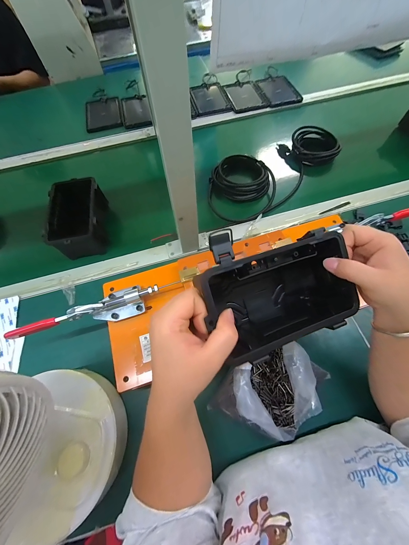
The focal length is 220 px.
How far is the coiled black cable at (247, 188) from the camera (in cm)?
55.9
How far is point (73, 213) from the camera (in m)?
0.46
